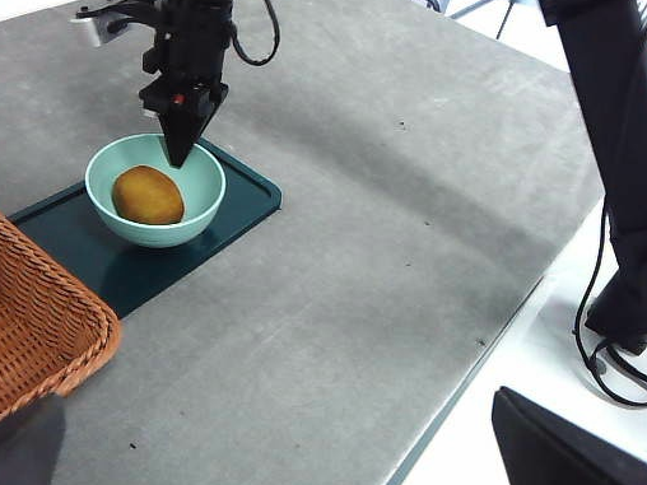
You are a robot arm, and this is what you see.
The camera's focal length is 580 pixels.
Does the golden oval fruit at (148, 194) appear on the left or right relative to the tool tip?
left
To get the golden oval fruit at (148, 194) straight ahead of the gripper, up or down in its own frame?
down
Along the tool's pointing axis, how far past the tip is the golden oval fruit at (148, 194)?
0.422 m
